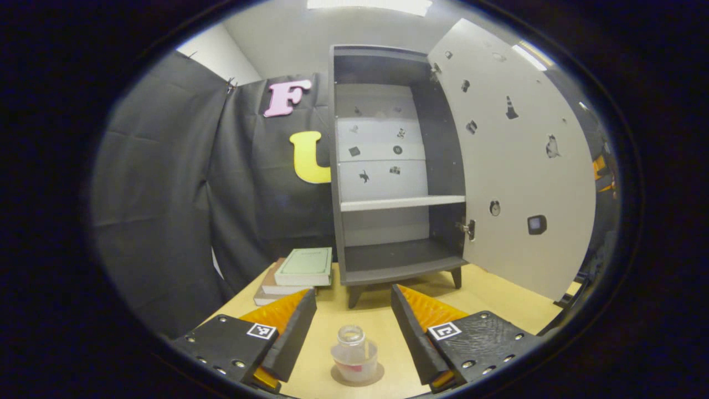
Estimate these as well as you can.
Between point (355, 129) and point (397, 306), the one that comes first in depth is point (397, 306).
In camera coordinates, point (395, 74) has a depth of fifty-seven centimetres.
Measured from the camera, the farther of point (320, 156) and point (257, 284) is point (320, 156).
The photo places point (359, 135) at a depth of sixty-nine centimetres.
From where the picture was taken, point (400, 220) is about seventy centimetres away.
